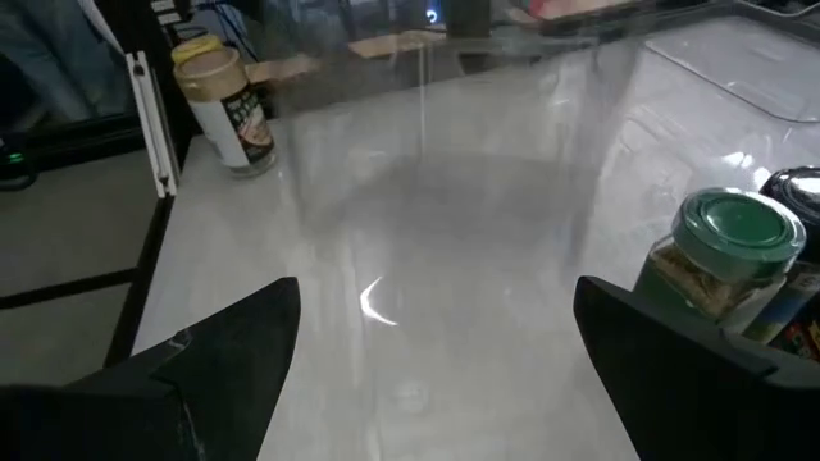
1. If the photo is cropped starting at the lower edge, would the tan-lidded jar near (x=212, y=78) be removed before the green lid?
no
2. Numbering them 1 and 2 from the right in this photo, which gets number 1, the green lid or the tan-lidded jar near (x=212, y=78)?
the green lid
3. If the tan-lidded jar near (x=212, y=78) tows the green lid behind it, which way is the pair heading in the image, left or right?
left
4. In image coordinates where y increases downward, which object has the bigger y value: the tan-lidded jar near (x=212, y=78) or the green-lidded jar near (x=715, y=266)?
the green-lidded jar
